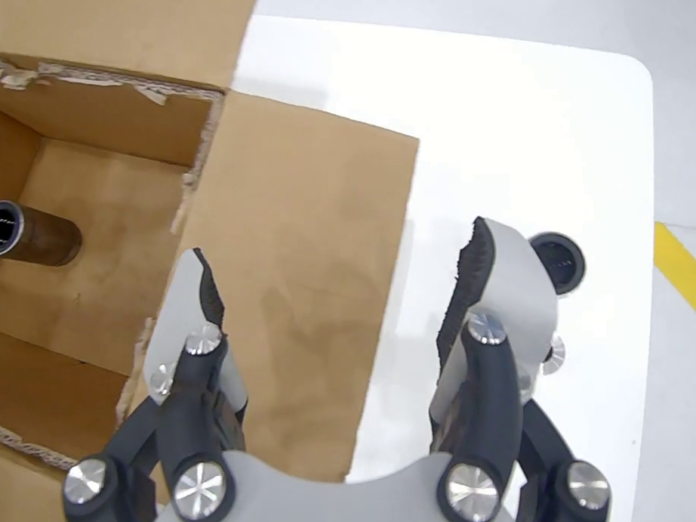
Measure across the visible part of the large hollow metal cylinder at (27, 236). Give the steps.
True span ≈ 4.9 cm
Edges: (24, 262), (32, 209)
Apparent span = √((32 − 24)² + (262 − 209)²) = 54 px
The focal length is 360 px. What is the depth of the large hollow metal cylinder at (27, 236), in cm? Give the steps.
Depth = focal length × true span / apparent span = 360 × 4.9 / 54 = 32.7 cm
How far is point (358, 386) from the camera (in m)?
0.183
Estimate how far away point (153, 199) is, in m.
0.369
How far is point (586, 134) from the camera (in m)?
0.355
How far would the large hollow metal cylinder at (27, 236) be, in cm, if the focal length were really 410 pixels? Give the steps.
Depth = focal length × true span / apparent span = 410 × 4.9 / 54 = 37.2 cm
